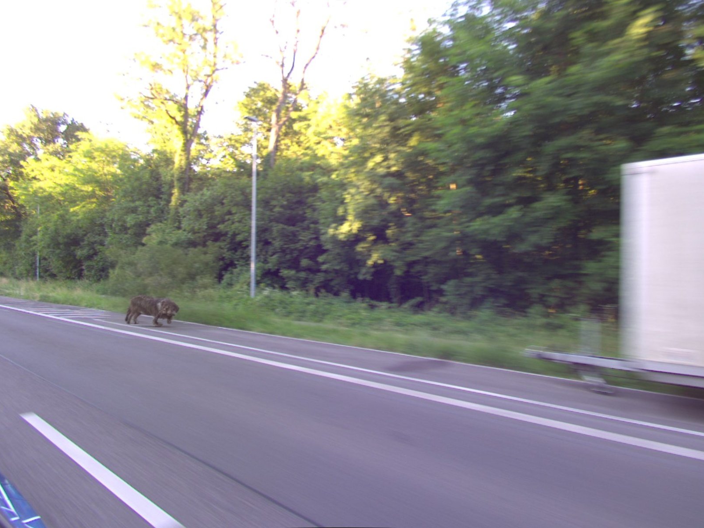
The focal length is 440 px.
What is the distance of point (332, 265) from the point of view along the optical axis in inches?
859

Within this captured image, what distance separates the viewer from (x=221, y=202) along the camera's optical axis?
2739 cm

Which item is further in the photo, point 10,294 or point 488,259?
point 10,294

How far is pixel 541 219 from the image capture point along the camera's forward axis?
12.5 meters

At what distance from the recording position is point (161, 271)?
490 inches

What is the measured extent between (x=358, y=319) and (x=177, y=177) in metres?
18.8

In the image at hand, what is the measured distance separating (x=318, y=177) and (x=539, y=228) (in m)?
13.4

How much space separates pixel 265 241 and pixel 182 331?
460 inches

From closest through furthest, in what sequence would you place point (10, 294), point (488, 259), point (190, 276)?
point (190, 276)
point (488, 259)
point (10, 294)

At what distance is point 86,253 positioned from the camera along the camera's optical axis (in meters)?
33.1

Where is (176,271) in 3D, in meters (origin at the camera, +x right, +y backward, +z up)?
(-5.16, -12.79, -0.21)

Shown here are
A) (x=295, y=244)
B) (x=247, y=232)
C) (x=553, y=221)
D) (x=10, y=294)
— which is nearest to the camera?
(x=553, y=221)

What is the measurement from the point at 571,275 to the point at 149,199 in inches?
1046

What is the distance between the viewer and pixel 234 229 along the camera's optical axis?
950 inches

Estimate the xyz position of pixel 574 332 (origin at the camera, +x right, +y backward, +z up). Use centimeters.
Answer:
(594, -1186, -179)

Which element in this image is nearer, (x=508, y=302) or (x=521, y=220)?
(x=521, y=220)

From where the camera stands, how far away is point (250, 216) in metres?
22.2

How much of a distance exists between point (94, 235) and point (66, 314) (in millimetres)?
19138

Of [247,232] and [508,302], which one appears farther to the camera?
[247,232]

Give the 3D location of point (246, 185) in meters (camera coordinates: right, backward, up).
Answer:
(-6.05, -24.88, 4.38)

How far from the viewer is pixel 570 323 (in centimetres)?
1239

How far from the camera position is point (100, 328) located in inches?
492

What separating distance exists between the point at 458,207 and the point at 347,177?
922 centimetres
